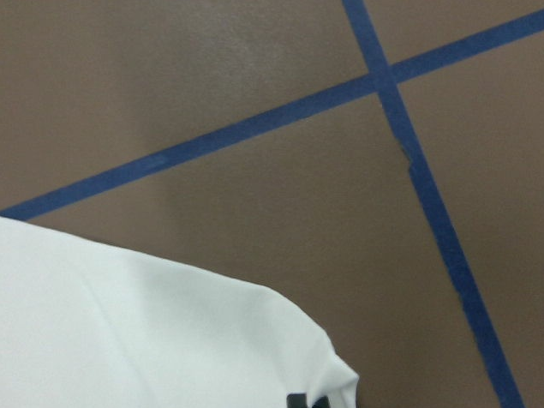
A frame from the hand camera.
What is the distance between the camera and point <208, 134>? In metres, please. About 0.204 metres.
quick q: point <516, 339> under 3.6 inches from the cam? No.
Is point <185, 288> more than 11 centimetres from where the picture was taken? Yes.
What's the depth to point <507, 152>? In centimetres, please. About 18.9 centimetres.
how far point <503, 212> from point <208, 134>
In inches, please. About 5.9 inches.
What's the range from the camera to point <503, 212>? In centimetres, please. About 18.7 centimetres.
